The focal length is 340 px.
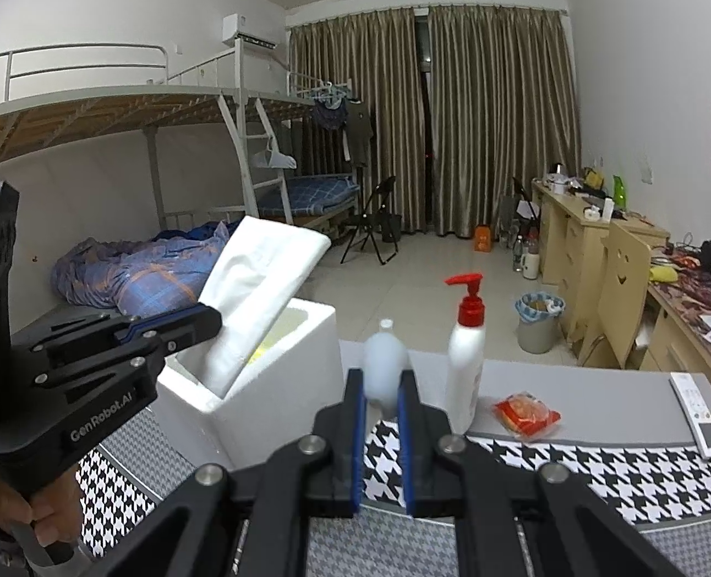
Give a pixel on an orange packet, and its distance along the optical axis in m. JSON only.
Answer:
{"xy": [526, 412], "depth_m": 0.356}

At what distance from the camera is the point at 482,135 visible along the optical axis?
3.166 metres

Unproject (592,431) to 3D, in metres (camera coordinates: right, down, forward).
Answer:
(0.301, 0.185, 0.325)

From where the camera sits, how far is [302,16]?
3.177m

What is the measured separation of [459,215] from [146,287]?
10.525 ft

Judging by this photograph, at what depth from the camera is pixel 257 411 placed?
10.02 inches

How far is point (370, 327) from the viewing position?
2.067 metres

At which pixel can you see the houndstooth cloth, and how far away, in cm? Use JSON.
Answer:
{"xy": [600, 472], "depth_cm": 26.7}

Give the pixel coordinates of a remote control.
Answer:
(699,412)

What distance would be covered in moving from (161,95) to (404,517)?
1.854 m

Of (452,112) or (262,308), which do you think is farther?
(452,112)

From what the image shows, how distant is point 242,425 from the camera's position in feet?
0.803

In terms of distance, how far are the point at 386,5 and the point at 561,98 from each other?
221.6 cm

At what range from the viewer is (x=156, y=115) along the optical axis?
1.786 metres

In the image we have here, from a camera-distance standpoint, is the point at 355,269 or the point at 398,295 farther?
the point at 355,269

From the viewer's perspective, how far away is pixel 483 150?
3239mm

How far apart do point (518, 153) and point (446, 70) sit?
1.200 m

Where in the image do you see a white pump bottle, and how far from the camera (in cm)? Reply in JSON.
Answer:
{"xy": [464, 364], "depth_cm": 32.1}

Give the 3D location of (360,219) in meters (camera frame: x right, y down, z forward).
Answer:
(0.047, -0.668, 3.230)

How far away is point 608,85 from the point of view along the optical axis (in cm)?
177.7

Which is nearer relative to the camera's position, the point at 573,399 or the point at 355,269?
the point at 573,399
